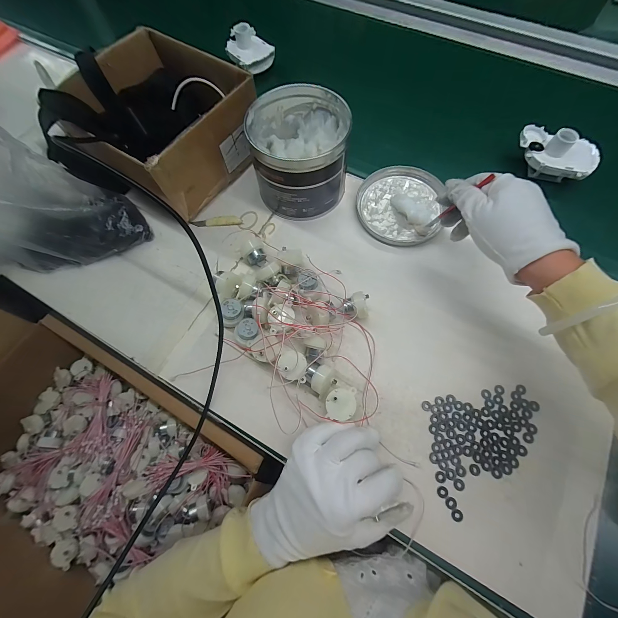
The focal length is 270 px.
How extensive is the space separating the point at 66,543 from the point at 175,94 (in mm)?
681

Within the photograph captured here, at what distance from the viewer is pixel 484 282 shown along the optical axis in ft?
1.152

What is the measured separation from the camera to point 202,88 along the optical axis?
419 mm

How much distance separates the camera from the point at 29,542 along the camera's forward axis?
1.331 ft

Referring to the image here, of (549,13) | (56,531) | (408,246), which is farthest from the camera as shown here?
(549,13)

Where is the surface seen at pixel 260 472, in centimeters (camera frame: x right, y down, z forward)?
(-6.1, 20.7, 34.5)

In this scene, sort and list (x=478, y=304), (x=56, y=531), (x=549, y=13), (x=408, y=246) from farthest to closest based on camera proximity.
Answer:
(x=549, y=13) > (x=56, y=531) > (x=408, y=246) > (x=478, y=304)

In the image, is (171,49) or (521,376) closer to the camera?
(521,376)

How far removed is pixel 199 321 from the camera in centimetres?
34.8

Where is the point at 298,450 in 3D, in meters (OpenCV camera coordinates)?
(-0.010, 0.137, 0.265)

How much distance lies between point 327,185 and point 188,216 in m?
0.201

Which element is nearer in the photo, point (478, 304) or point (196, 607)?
point (196, 607)

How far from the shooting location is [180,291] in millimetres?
364

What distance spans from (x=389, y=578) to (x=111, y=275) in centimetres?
46.9

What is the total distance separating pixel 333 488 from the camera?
0.796 ft

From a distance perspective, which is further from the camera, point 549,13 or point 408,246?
point 549,13

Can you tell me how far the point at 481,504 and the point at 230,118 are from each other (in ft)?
1.724

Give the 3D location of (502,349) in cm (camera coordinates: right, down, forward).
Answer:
(22.4, 4.7, 31.5)

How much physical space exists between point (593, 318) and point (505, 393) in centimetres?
13.0

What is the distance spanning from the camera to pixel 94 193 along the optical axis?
364mm

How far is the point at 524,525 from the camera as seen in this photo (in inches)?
10.47

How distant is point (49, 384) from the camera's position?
0.490 metres

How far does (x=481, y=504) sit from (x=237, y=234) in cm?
42.0
